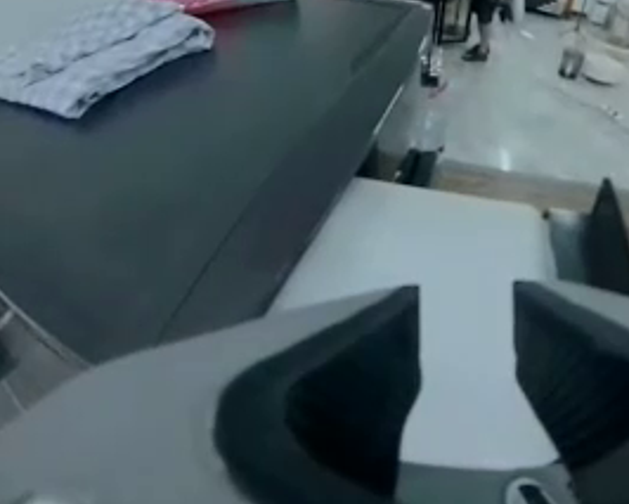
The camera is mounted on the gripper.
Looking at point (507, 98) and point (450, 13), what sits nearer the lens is point (507, 98).
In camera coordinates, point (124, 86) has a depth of 0.33 meters.
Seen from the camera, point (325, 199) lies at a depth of 0.23 meters.
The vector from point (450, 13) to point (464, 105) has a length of 1.41 meters.
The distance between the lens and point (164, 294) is 0.20 meters.
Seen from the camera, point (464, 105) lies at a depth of 2.23 meters.
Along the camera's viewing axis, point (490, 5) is 2.38 meters out.
